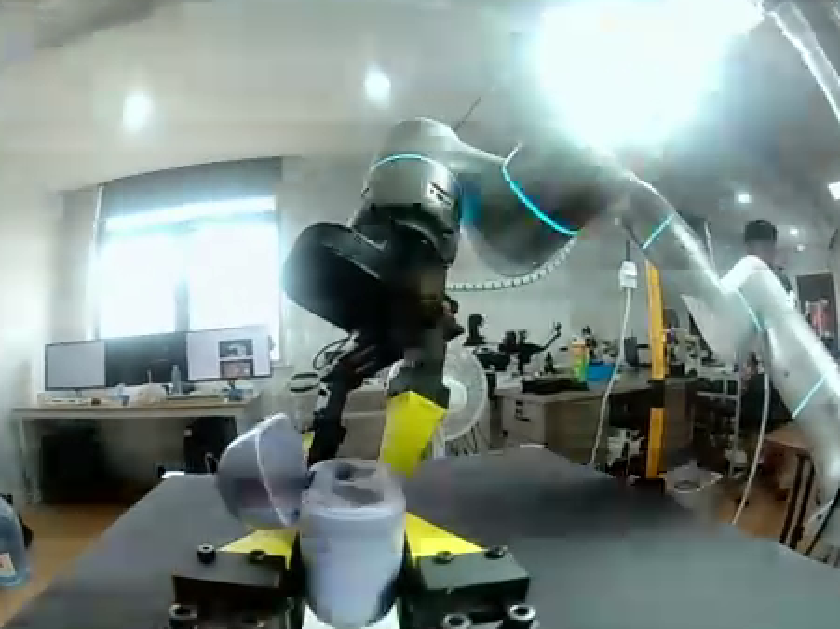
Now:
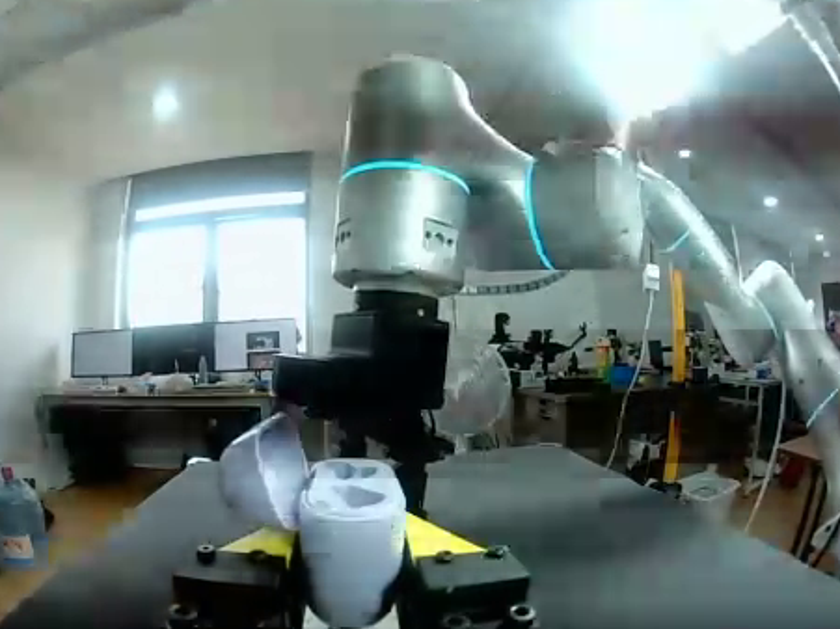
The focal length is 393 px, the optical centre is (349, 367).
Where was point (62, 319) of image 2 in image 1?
[34, 331]
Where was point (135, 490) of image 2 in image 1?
[111, 504]
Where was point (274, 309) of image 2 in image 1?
[246, 317]
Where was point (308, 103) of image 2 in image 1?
[279, 108]
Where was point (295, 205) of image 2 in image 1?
[266, 212]
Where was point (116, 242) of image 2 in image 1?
[87, 252]
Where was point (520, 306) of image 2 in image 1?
[494, 306]
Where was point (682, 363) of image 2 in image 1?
[660, 359]
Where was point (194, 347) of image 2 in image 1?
[167, 356]
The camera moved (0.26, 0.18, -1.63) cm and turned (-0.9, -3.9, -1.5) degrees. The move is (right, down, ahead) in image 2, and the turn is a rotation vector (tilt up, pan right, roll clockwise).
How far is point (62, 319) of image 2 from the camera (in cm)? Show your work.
In image 1: (34, 331)
Lens distortion: too large to triangulate
Depth ≈ 244.8 cm
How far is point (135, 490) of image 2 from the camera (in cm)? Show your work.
In image 1: (111, 504)
Lens distortion: too large to triangulate
Depth ≈ 242.1 cm
